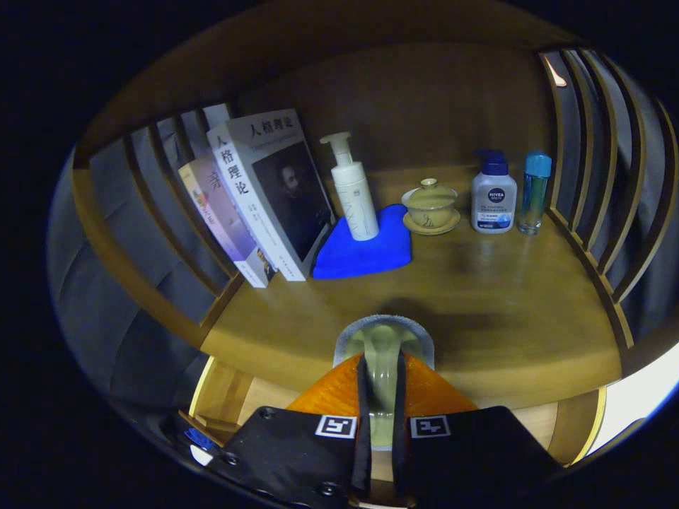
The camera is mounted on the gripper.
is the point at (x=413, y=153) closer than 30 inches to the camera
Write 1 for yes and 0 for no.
1
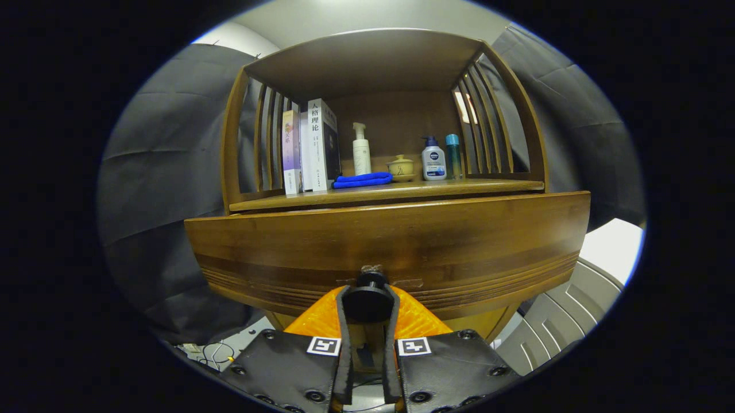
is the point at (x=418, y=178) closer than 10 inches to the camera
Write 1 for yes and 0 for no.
0
